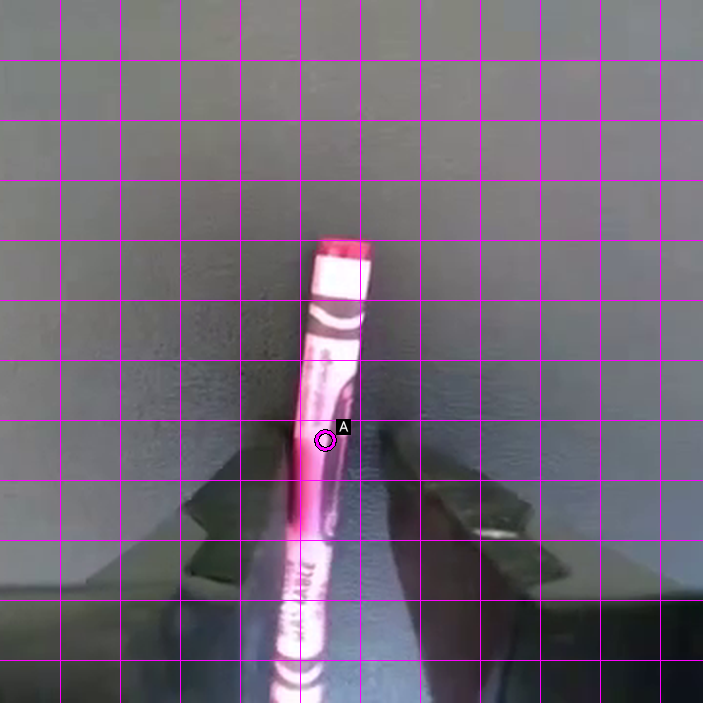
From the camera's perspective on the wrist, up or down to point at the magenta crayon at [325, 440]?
Up.
